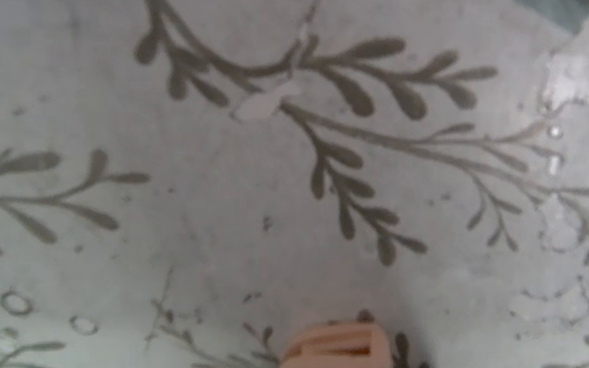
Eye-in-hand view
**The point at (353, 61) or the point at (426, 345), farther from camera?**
the point at (426, 345)

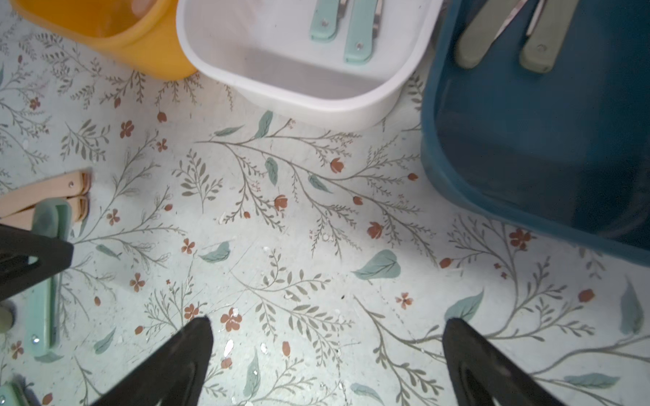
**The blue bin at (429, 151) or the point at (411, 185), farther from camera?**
the point at (411, 185)

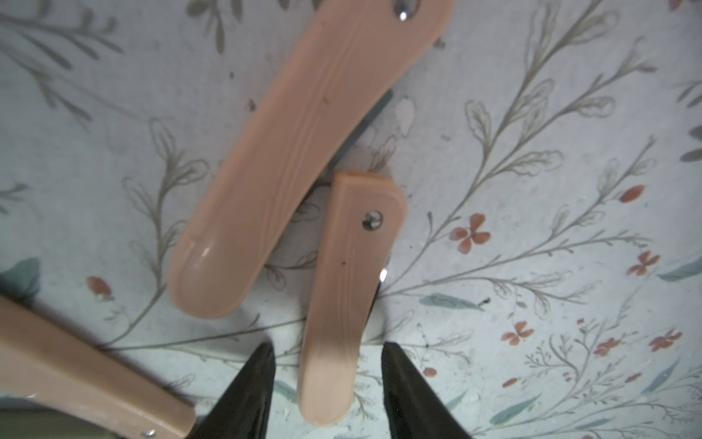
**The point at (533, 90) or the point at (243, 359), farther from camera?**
the point at (243, 359)

